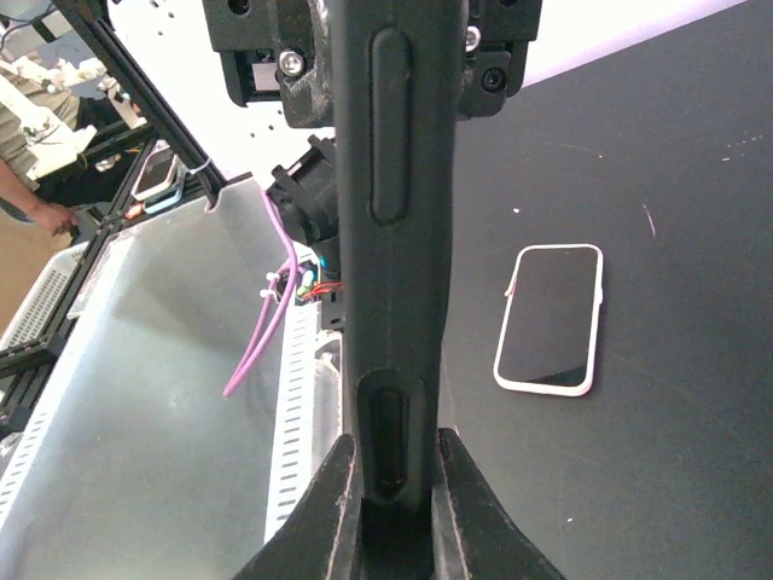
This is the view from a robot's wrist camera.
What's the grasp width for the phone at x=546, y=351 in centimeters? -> Around 7.7 centimeters, I'd say.
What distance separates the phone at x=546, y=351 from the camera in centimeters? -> Depth: 39.3 centimeters.
